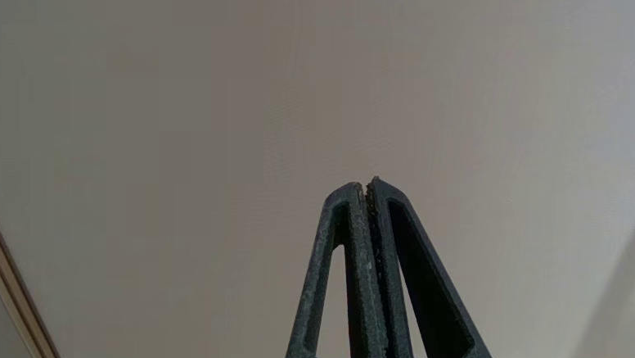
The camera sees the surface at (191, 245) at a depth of 63.5 cm.
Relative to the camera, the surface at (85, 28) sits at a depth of 51.2 cm.
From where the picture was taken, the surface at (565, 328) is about 65.3 cm away.
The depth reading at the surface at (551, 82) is 49.3 cm.
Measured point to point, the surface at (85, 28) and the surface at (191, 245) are 25.9 cm apart.
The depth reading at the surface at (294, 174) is 56.9 cm.
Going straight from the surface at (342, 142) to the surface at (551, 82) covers 19.9 cm.
